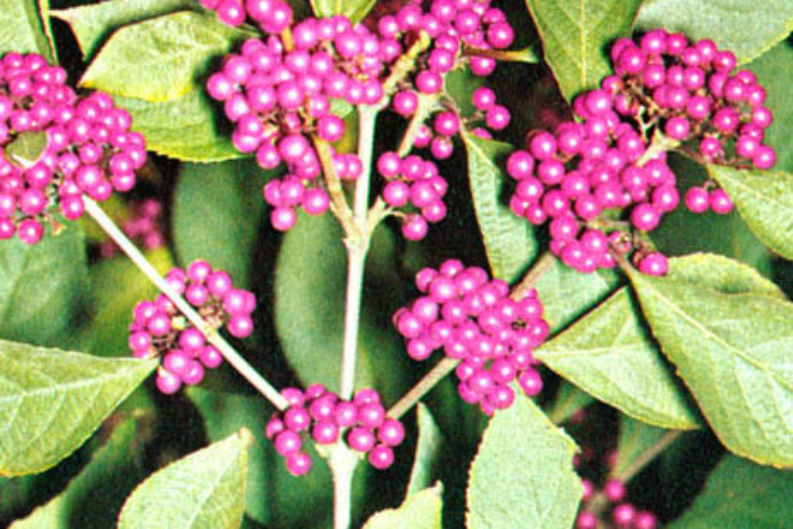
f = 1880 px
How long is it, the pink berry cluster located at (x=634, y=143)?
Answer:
4.6 centimetres
